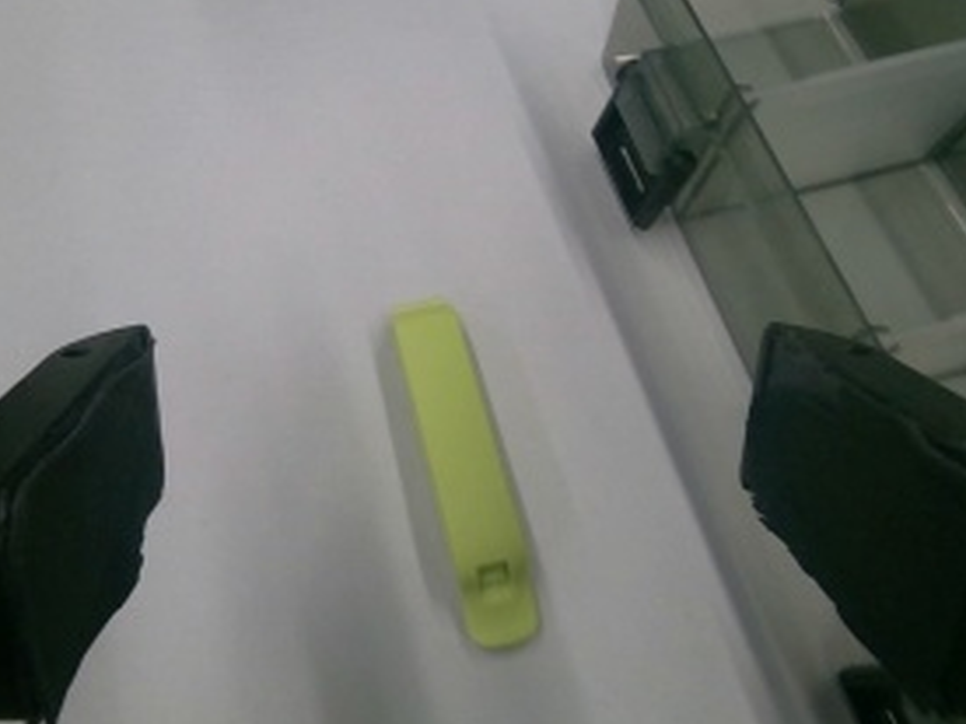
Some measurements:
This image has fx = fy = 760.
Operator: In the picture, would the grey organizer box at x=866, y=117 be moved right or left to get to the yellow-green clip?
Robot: left
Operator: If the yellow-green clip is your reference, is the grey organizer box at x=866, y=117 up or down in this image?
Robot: up
